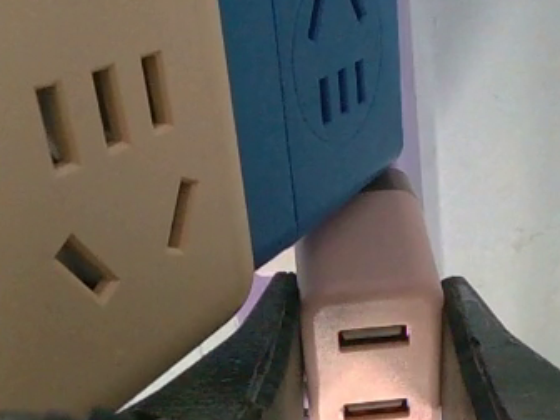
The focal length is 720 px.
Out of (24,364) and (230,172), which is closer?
(24,364)

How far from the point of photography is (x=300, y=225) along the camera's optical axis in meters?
0.13

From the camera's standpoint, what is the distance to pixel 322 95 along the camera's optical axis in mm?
131

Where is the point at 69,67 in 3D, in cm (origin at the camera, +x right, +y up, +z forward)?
(-2.2, 1.5, 8.0)

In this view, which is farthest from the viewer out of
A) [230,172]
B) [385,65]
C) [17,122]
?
[385,65]

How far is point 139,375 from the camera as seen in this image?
9.4 cm

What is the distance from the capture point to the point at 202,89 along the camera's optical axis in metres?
0.10

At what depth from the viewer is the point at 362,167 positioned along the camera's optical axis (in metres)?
0.14

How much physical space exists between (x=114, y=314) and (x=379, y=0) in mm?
88

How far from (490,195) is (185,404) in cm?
13.0

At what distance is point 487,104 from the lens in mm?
184

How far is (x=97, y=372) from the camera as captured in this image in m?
0.09

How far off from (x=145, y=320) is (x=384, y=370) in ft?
0.16

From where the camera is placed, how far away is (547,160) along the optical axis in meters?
0.18

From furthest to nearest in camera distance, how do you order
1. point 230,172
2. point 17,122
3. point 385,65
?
point 385,65 → point 230,172 → point 17,122

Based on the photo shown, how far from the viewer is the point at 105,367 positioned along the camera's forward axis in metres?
0.09

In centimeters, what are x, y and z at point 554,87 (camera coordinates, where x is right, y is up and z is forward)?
(7.1, 3.2, 17.7)

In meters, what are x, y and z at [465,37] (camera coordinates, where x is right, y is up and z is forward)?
(0.048, 0.044, 0.179)

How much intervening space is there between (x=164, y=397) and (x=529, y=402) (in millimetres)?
44

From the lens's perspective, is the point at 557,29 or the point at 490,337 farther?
the point at 557,29

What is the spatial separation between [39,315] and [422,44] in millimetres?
131

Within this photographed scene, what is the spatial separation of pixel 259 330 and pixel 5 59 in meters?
0.06

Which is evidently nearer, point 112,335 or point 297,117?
point 112,335
